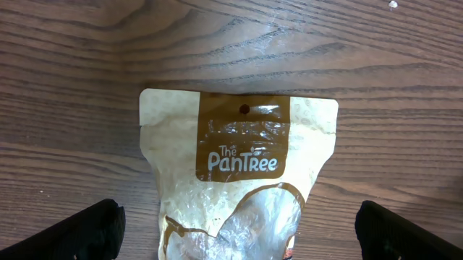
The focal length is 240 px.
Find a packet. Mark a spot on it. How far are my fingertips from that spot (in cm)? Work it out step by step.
Where the fingertips would meet: at (229, 213), depth ≈ 9.5 cm
Packet: at (236, 149), depth ≈ 17.3 cm
Forward = object depth - fingertip depth = 17.3 - 9.5 = 7.8 cm
Right of the fingertips ≈ 0.4 cm
Down from the fingertips ≈ -2.0 cm
Straight-line distance = √(forward² + right² + down²) = √(7.8² + 0.4² + (-2.0)²) = 8.1 cm
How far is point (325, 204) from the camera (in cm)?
23.8
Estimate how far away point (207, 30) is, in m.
0.171
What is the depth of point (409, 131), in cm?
21.9
